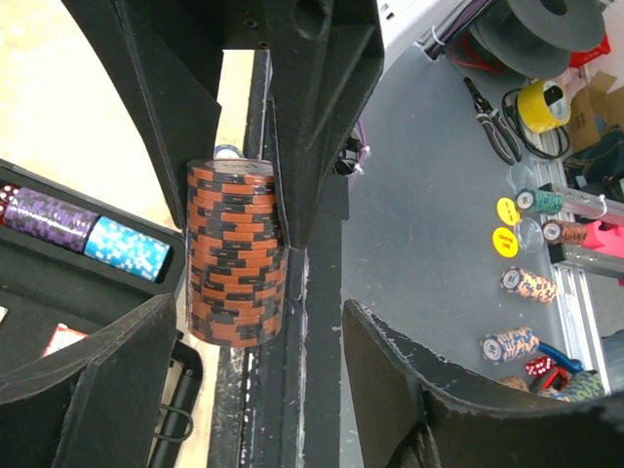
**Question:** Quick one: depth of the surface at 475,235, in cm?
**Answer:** 66.8 cm.

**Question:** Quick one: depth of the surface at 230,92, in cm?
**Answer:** 56.1 cm.

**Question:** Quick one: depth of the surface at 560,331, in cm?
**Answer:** 68.0 cm.

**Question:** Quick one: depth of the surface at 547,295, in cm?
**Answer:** 63.9 cm.

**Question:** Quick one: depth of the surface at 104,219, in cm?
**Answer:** 36.9 cm.

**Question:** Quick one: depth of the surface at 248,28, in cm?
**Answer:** 16.0 cm.

